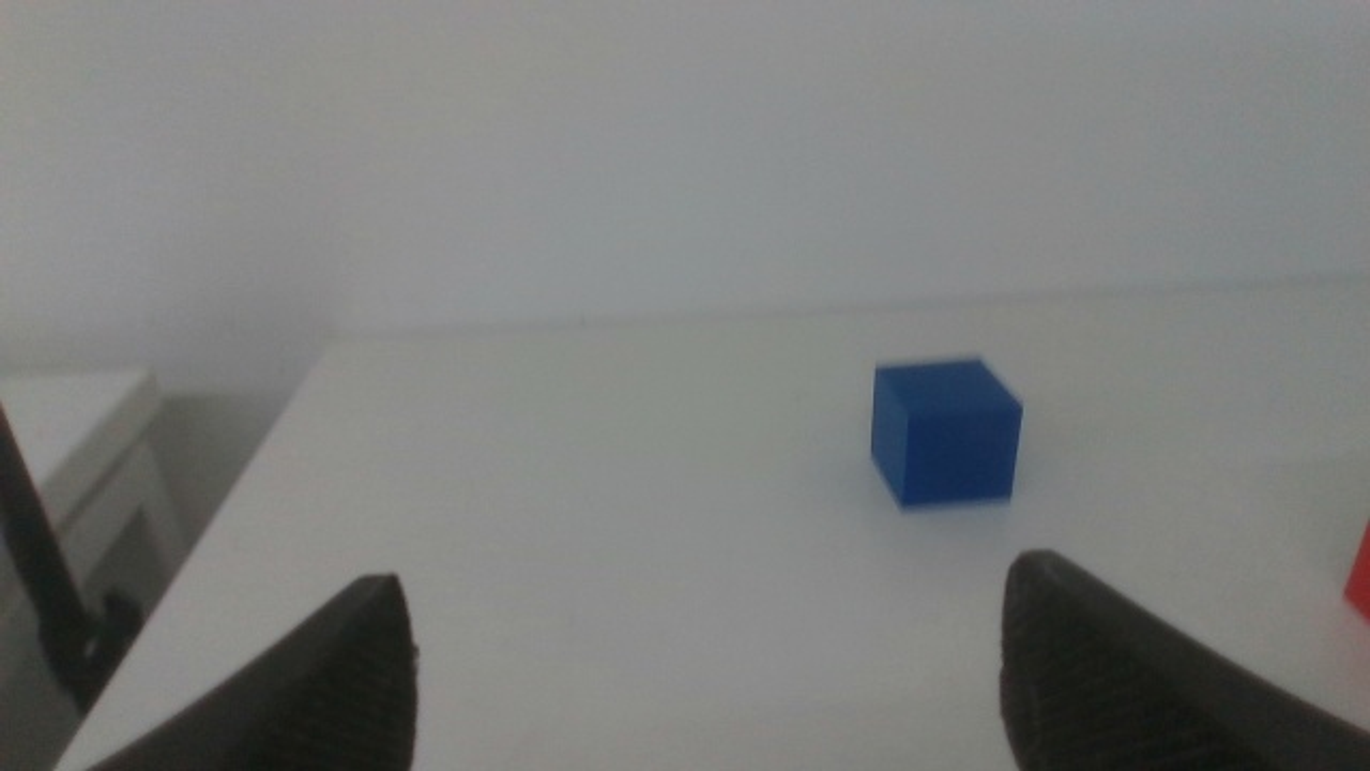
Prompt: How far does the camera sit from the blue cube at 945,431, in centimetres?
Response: 42.4 cm.

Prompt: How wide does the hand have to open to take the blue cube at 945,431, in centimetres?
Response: 6.7 cm.

